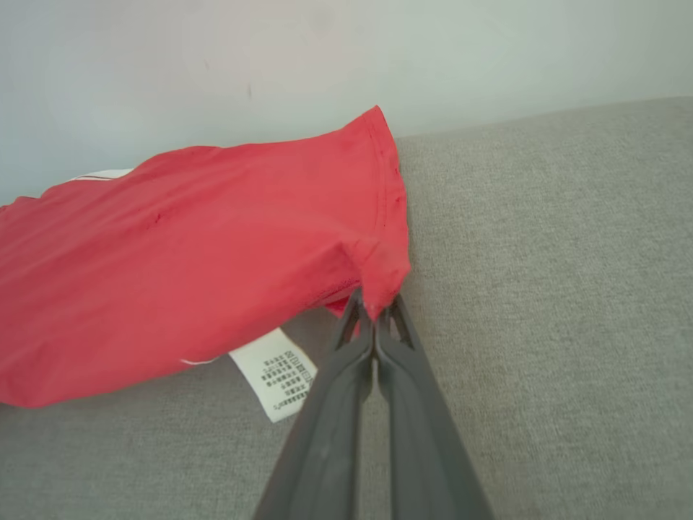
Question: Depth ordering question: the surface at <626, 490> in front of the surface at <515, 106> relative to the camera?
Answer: Yes

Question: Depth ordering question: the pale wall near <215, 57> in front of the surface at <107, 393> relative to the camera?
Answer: No

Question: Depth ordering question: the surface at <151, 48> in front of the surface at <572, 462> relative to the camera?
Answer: No

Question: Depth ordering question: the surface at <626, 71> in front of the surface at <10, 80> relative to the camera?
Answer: Yes

